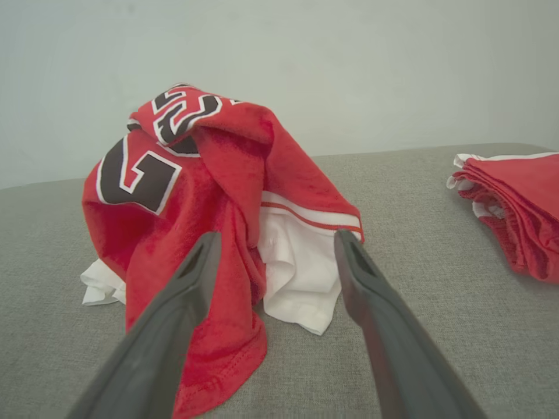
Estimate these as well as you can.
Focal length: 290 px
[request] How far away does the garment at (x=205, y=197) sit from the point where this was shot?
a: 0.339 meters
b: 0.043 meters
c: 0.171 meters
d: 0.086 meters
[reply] c
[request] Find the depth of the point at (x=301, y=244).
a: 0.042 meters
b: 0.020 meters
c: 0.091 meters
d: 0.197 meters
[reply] d
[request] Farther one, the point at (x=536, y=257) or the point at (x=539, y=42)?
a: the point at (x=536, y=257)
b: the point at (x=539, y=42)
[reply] b
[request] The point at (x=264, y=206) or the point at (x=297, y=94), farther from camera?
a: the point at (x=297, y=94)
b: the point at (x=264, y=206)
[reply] a
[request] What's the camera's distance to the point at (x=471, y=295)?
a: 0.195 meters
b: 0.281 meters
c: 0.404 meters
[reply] a
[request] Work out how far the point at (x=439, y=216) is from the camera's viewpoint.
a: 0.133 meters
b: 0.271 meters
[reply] b
